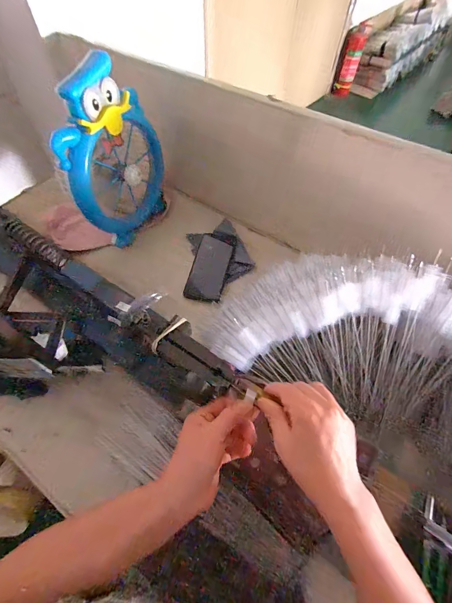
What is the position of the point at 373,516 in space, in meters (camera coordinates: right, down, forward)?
(0.128, 0.186, 0.262)

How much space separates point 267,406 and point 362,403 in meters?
0.20

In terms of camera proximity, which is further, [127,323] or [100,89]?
[100,89]

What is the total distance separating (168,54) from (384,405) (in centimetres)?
147.9

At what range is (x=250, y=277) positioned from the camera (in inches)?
23.83

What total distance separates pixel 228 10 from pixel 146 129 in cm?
153.5

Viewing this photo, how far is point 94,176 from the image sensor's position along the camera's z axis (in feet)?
1.87

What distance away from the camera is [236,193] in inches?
27.74

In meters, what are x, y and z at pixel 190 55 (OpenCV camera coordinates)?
(-0.155, -1.078, 1.327)

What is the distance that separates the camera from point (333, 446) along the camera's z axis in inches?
10.72

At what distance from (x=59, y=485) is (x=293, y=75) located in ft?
9.10

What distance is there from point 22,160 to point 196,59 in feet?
2.88

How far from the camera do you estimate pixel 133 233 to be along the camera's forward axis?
683 mm

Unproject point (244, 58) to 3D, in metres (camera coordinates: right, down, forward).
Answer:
(0.110, -1.473, 1.837)

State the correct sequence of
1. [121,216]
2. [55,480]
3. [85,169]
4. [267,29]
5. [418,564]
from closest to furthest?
1. [418,564]
2. [55,480]
3. [85,169]
4. [121,216]
5. [267,29]

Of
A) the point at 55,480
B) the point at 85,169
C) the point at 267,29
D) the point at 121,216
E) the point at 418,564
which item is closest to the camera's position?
the point at 418,564

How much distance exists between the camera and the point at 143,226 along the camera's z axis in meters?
0.70

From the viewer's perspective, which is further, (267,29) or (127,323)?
(267,29)

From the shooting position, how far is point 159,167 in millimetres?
675

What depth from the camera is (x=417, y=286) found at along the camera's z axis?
386 millimetres

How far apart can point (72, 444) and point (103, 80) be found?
0.57m

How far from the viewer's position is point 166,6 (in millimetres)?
1113

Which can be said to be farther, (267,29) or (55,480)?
(267,29)
